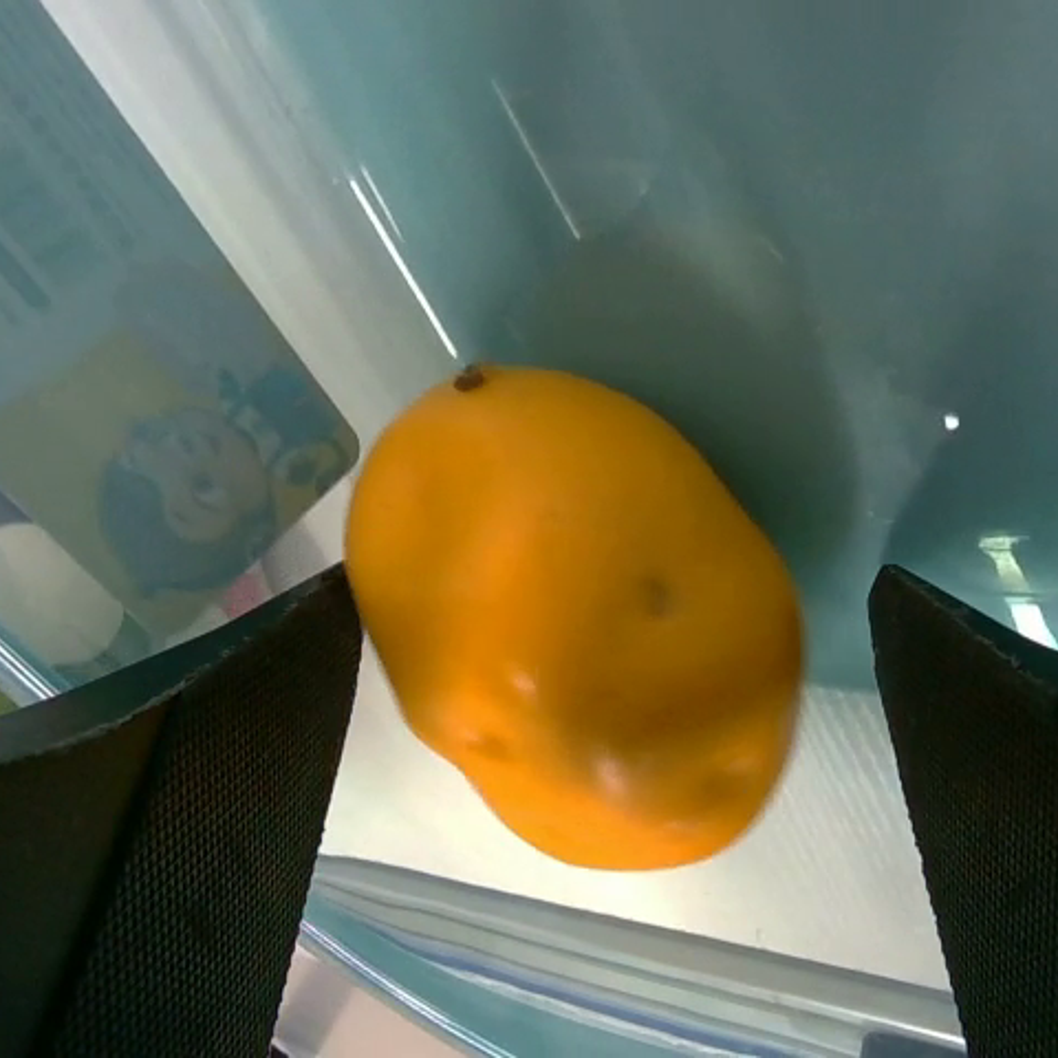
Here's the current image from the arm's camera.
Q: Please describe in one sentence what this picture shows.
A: A lumpy orange fruit rests on a pale surface beside a glossy bluish-green wall, between two black gripper fingers.
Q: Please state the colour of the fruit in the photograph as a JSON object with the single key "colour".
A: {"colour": "orange"}
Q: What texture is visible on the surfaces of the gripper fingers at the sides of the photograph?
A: A fine, grid-like dotted texture
Q: Quick check: width of the yellow-orange fruit located at x=574, y=618? Use cm. No need to be exact.
A: 6 cm
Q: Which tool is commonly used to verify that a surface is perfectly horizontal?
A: A spirit level
